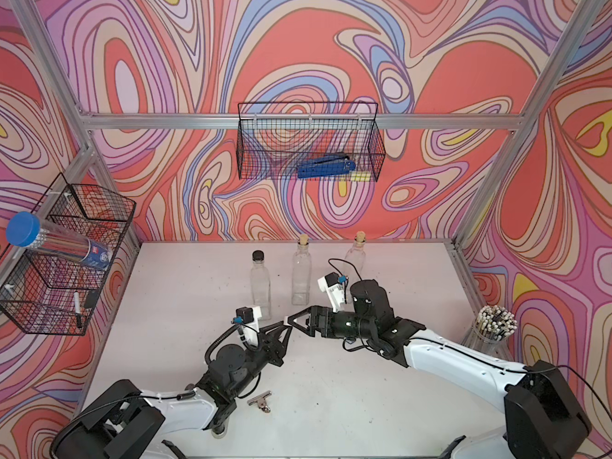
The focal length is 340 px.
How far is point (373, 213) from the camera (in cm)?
117.5
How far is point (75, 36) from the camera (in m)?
0.770
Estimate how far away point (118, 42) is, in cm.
78.2
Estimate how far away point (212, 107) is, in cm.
91.0
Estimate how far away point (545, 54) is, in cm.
80.9
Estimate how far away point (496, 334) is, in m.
0.802
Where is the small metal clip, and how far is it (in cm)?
(260, 399), 87.0 cm
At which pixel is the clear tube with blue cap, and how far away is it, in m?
(25, 229), 0.633 m
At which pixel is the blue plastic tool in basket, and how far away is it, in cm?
(337, 165), 91.6 cm
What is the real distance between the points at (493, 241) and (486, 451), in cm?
73.3
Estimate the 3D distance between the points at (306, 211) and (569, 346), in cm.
80.3
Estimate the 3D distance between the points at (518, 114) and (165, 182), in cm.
102.9
